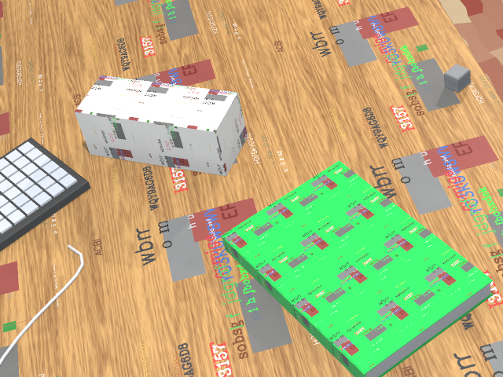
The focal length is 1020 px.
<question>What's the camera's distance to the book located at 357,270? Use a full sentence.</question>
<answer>The book located at 357,270 appears at a camera distance of 1.052 m.</answer>
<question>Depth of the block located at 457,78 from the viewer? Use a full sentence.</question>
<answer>Relative to the camera, the block located at 457,78 sits at a depth of 1.242 m.</answer>
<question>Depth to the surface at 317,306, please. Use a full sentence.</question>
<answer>The surface at 317,306 appears at a camera distance of 1.028 m.</answer>
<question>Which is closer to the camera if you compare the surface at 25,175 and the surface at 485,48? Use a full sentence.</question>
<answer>In the comparison between the surface at 25,175 and the surface at 485,48, the closer to the camera is the surface at 25,175.</answer>
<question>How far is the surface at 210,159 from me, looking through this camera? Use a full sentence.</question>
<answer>The surface at 210,159 is at a depth of 1.206 m.</answer>
